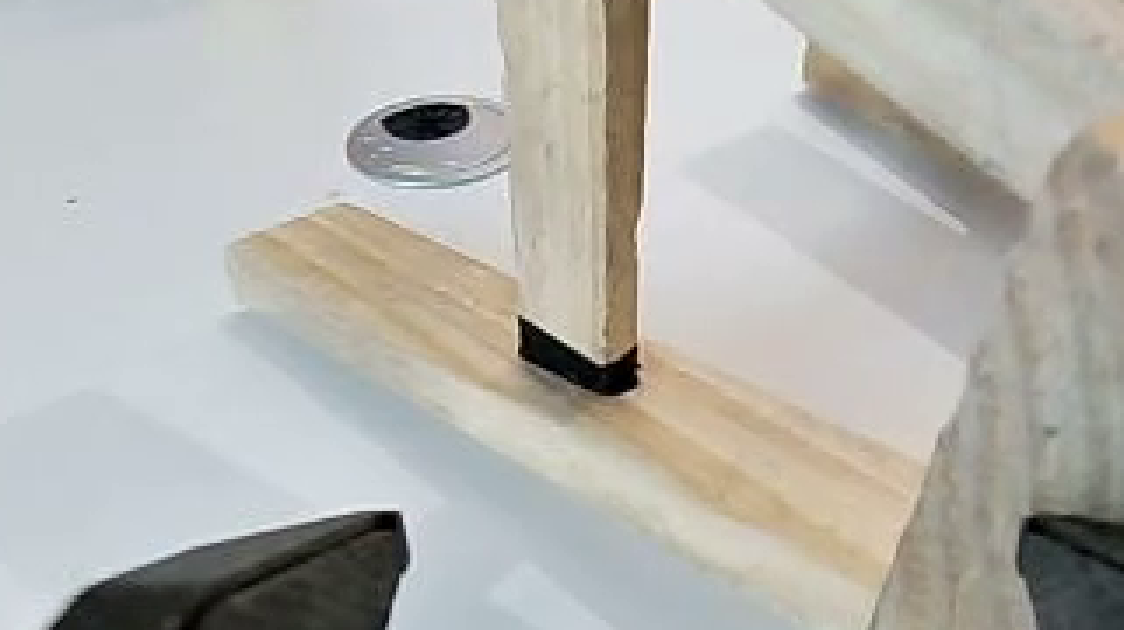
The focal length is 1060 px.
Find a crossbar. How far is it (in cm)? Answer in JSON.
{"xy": [569, 82], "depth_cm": 17.7}
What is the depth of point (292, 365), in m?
0.270
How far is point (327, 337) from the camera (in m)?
0.263
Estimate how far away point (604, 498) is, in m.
0.225
